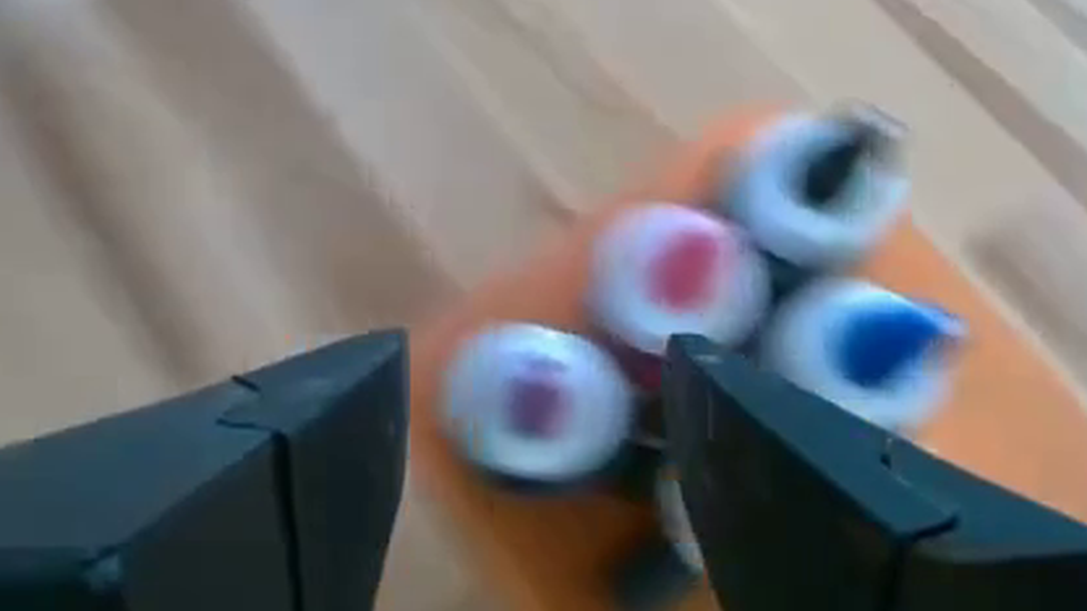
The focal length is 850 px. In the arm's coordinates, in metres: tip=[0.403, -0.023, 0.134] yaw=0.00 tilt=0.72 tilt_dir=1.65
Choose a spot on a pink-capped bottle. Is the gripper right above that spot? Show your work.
Pink-capped bottle: pixel (536, 398)
Going straight down, the gripper lands at: (547, 413)
Gap right in the picture ≈ -0.002 m
Gap up in the picture ≈ 0.003 m
Picture right, in the arm's axes = (cos(yaw), sin(yaw)) = (cos(0.00), sin(0.00)) = (1.000, 0.000)
Picture up, in the arm's axes = (-sin(yaw), cos(yaw)) = (0.000, 1.000)
Move = gap right * picture right + gap up * picture up = -0.002 * (1.000, 0.000) + 0.003 * (0.000, 1.000) = (-0.002, 0.003) m
Goal = tip + move = (0.403, -0.023) + (-0.002, 0.003) = (0.401, -0.020) m
Length of the move = sqrt((-0.002)^2 + 0.003^2) = 0.004 m
Lined up (within 0.02 m)? 0.004 < 0.02, so yes
